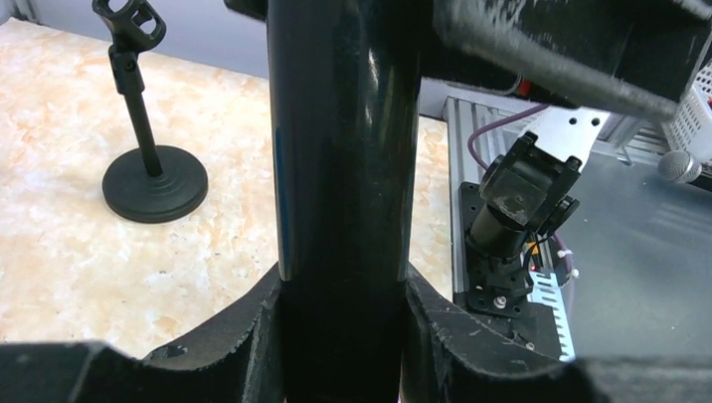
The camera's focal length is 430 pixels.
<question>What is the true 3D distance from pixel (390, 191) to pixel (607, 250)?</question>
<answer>approximately 57.7 centimetres</answer>
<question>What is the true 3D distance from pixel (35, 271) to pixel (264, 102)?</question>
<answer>approximately 36.8 centimetres</answer>
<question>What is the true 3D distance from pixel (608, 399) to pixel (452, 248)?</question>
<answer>approximately 49.8 centimetres</answer>
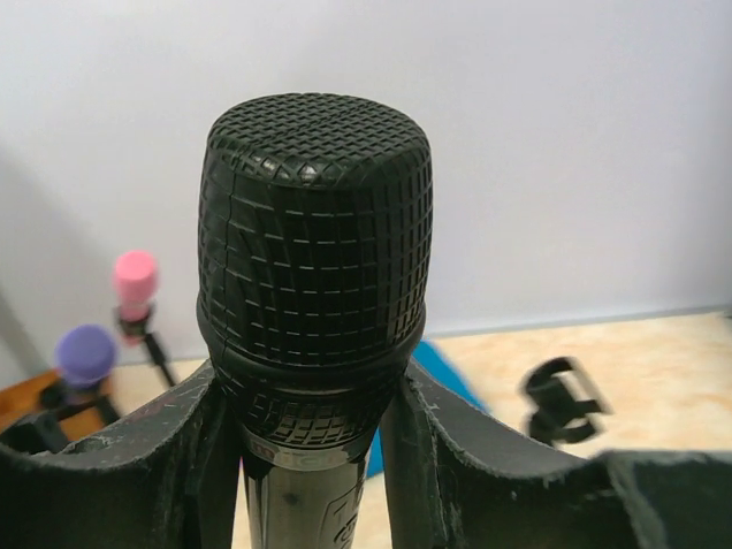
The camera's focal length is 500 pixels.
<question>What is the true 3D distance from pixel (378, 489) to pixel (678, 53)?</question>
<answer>approximately 58.9 centimetres</answer>
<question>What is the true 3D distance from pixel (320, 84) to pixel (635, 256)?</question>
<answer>approximately 48.3 centimetres</answer>
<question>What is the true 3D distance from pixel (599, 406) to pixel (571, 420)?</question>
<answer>approximately 2.0 centimetres</answer>
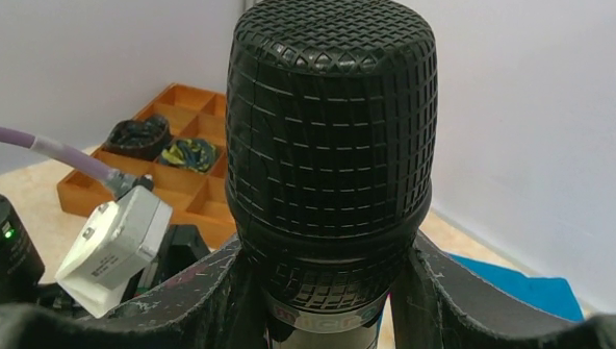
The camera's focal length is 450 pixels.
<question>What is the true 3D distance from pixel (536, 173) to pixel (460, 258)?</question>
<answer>approximately 61.8 centimetres</answer>
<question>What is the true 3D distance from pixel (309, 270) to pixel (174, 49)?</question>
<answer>approximately 83.6 centimetres</answer>
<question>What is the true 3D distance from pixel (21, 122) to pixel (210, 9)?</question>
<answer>approximately 37.4 centimetres</answer>
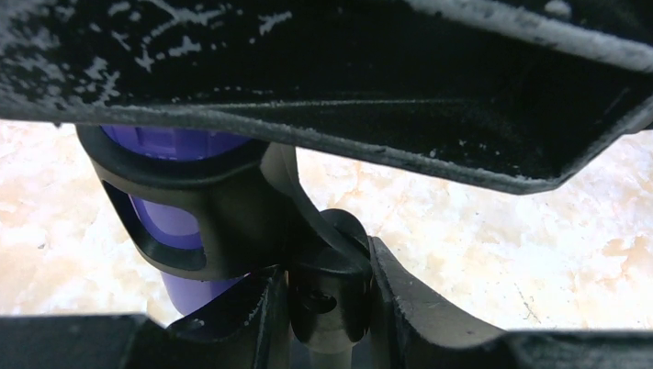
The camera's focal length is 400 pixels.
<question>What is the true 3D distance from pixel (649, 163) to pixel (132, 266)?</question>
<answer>approximately 48.7 centimetres</answer>
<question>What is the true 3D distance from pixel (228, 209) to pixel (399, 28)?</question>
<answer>approximately 5.2 centimetres</answer>
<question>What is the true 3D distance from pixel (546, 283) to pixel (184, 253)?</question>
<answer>approximately 29.4 centimetres</answer>
